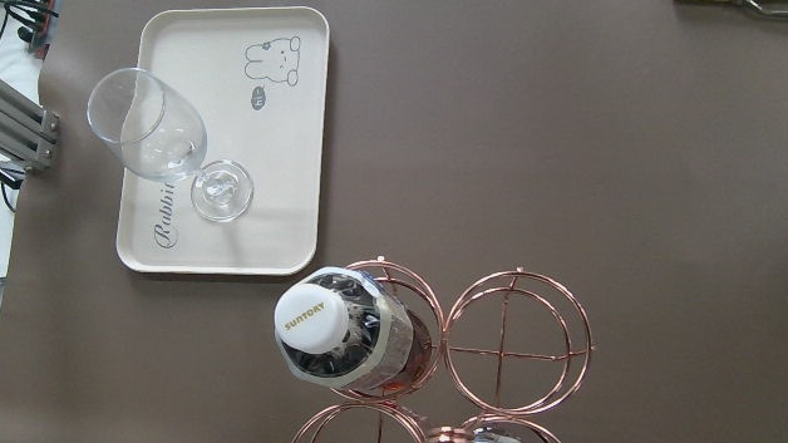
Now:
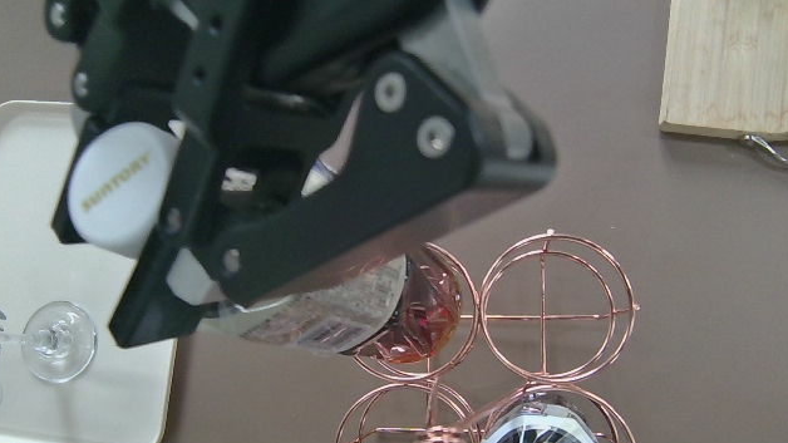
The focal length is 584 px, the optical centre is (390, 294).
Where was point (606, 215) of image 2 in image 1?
[640, 62]
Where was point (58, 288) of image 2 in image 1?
[216, 151]
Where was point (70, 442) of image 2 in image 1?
[239, 265]
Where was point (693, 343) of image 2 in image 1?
[712, 146]
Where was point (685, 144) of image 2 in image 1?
[693, 8]
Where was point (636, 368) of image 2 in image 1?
[673, 168]
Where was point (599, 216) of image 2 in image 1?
[635, 63]
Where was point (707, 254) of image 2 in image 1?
[716, 83]
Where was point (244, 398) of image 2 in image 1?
[376, 219]
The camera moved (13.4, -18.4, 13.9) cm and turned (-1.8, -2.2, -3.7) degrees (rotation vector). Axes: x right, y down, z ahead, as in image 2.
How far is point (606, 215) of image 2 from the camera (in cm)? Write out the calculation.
Same point in image 1: (640, 62)
Lens distortion: small
Without the rotation = (640, 62) rotated by (1.8, 2.2, 3.7) degrees = (686, 54)
Shift in y = 54 - 215 = -161 px
Pixels from centre = 54 - 294 = -240 px
Depth = (focal length * move down - pixels from centre * move ahead) / shift = (584 * (-18.4) - (-240) * 13.9) / (-161) = (-10745.6 - (-3336)) / (-161) = -7409.6 / (-161) = 46.0 cm
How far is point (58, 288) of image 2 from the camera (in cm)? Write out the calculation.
Same point in image 1: (216, 151)
Lens distortion: small
Without the rotation = (216, 151) rotated by (1.8, 2.2, 3.7) degrees = (249, 123)
Shift in x = 249 - 58 = 191 px
Pixels from centre = 249 - 390 = -141 px
Depth = (focal length * move right - pixels from centre * move ahead) / shift = (584 * 13.4 - (-141) * 13.9) / 191 = (7825.6 - (-1959.9)) / 191 = 9785.5 / 191 = 51.2 cm
